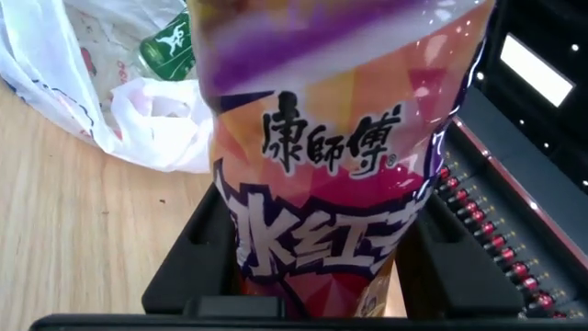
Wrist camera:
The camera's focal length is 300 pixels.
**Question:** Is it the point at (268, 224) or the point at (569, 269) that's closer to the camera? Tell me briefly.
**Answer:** The point at (268, 224), by the look of it.

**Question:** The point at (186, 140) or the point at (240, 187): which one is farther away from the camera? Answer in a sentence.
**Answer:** That's the point at (186, 140).

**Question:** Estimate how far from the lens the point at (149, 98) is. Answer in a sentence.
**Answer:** It's roughly 33.2 centimetres from the lens.

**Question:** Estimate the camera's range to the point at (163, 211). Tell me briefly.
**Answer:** About 29.4 centimetres from the camera.

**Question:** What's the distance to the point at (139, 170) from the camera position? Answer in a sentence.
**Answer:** Its depth is about 29.8 centimetres.

